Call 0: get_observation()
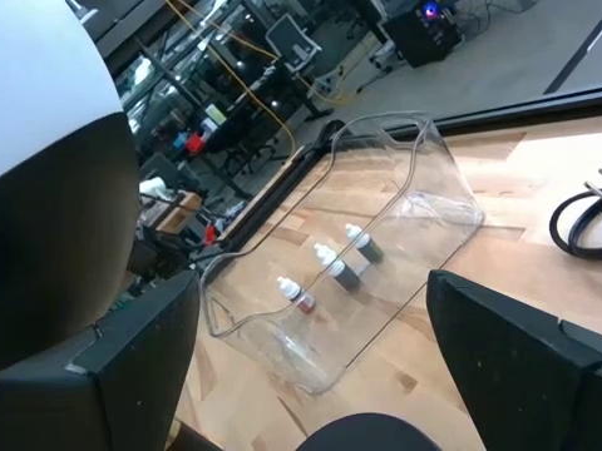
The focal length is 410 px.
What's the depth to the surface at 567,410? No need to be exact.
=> Roughly 7 centimeters from the viewpoint.
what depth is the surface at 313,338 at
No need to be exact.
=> It's 42 centimeters away.
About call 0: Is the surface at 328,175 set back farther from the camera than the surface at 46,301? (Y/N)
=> Y.
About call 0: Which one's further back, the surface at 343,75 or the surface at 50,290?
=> The surface at 343,75 is the farther one.
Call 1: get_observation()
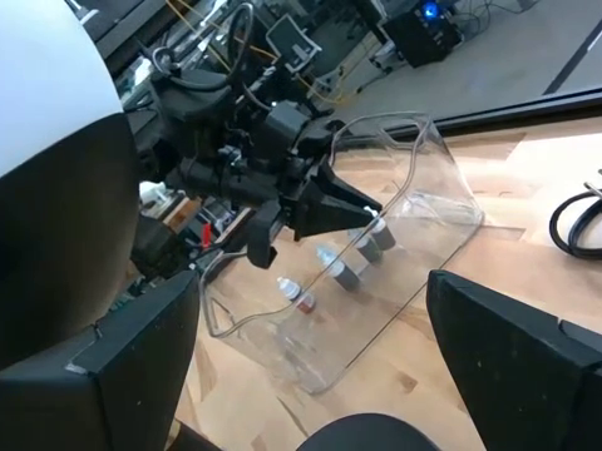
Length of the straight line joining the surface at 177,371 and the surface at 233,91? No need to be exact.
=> It comes to 33 centimeters.
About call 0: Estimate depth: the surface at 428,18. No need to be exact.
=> Roughly 314 centimeters.
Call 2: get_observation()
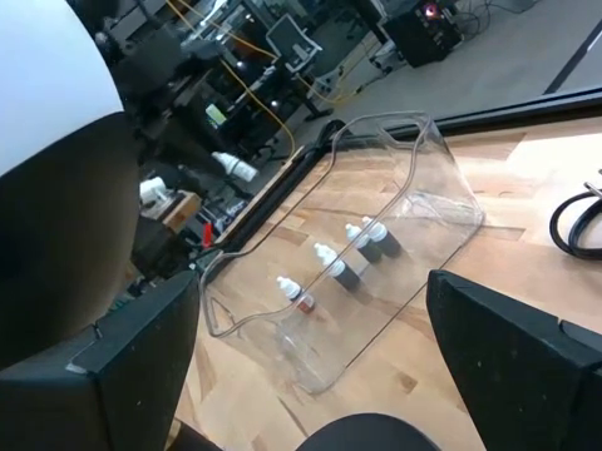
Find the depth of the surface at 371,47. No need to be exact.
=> 468 centimeters from the camera.
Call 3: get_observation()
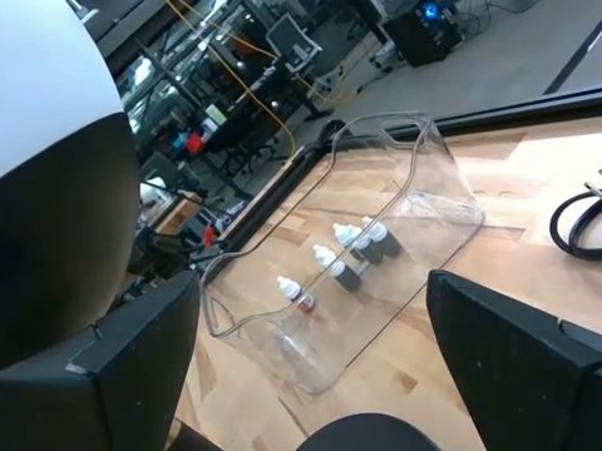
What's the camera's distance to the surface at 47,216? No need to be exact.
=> I'd estimate 11 centimeters.
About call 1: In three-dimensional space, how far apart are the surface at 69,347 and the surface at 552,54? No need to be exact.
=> Just about 264 centimeters.
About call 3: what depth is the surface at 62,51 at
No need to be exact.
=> That's 12 centimeters.
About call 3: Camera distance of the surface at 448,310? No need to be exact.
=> 10 centimeters, roughly.
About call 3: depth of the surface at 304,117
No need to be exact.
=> The camera is 472 centimeters from the surface at 304,117.
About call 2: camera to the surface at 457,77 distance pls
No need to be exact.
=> Somewhere near 281 centimeters.
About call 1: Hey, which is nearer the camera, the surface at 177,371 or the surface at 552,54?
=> The surface at 177,371 sits closer.
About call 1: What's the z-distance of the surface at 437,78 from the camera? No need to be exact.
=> Its depth is about 307 centimeters.
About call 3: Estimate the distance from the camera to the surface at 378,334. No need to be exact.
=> The camera is 36 centimeters from the surface at 378,334.
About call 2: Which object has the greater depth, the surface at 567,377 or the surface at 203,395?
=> The surface at 203,395 is further.
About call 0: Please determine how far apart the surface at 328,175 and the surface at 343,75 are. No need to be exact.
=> That's roughly 443 centimeters.
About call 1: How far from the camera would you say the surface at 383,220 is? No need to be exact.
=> About 37 centimeters.
